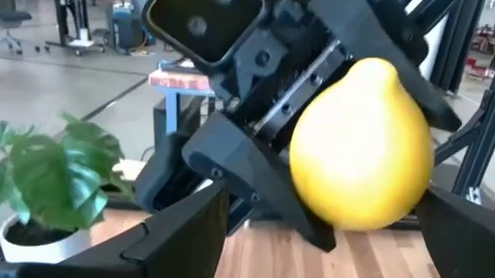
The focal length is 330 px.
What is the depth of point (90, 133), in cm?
39.6
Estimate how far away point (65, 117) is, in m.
0.42
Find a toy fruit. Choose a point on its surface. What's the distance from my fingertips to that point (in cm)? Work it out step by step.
Where the fingertips would meet: pixel (324, 203), depth ≈ 11.0 cm
Toy fruit: pixel (360, 140), depth ≈ 8.3 cm
Forward = object depth − fingertip depth = 8.3 − 11.0 = -2.7 cm
Right of the fingertips ≈ 0.7 cm
Down from the fingertips ≈ -2.1 cm
Distance = √(forward² + right² + down²) = √((-2.7)² + 0.7² + (-2.1)²) = 3.5 cm
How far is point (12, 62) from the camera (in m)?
4.19
